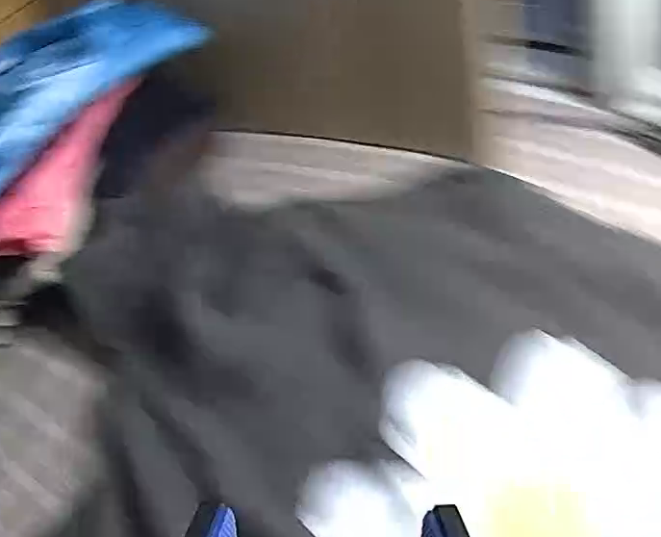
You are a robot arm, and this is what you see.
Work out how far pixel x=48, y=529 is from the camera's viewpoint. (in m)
The camera is 0.267 meters from pixel x=48, y=529.
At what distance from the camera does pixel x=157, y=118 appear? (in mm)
441 millimeters from the camera.
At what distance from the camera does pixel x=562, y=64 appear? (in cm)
About 47.0 centimeters.
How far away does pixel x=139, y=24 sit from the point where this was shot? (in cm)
I'd say 42.7 centimeters.
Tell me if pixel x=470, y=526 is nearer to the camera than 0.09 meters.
no
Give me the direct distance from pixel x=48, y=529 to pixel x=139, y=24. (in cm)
Looks like 37.1 centimeters.
